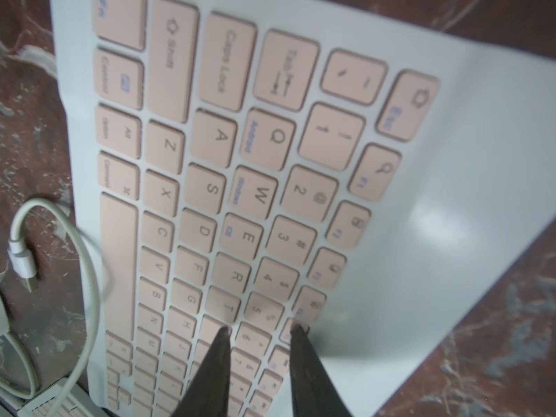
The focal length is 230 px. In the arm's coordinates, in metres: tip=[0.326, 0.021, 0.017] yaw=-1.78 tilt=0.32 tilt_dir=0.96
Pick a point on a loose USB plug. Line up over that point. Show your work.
Loose USB plug: pixel (23, 265)
Where the gripper would land: (262, 330)
Gap right in the image ≈ -0.142 m
Gap up in the image ≈ 0.003 m
Image right, in the arm's axes = (cos(yaw), sin(yaw)) = (cos(-1.78), sin(-1.78)) = (-0.208, -0.978)
Image up, in the arm's axes = (-sin(yaw), cos(yaw)) = (0.978, -0.208)
Move = gap right · image right + gap up · image up = -0.142 · (-0.208, -0.978) + 0.003 · (0.978, -0.208) = (0.032, 0.138) m
Goal = tip + move = (0.326, 0.021) + (0.032, 0.138) = (0.358, 0.159) m
Length of the move = √(0.032² + 0.138²) = 0.142 m
Already lined up (within 0.02 m)? 0.142 ≥ 0.02, so no
